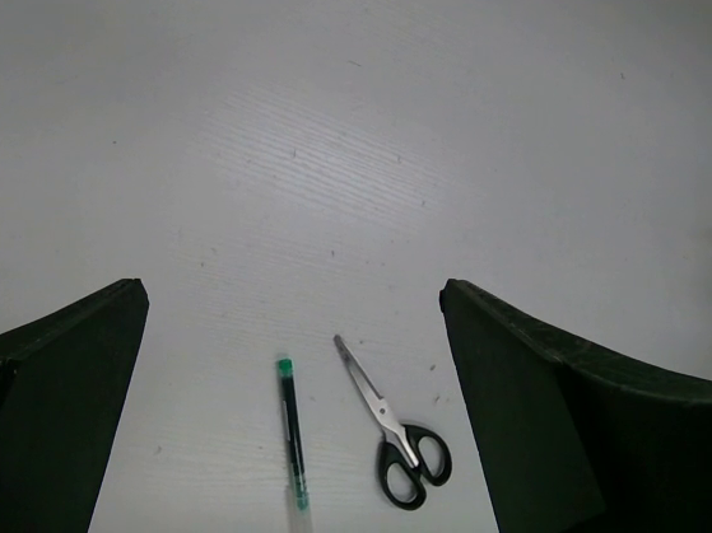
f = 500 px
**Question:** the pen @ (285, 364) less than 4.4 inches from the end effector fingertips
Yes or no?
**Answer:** no

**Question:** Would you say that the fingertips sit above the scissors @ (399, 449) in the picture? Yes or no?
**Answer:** yes

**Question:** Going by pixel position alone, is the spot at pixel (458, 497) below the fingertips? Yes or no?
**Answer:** yes

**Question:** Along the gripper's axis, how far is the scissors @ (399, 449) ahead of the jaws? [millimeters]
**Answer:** 34 millimeters

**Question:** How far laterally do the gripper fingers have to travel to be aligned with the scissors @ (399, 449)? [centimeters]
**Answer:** right 7.5 centimeters

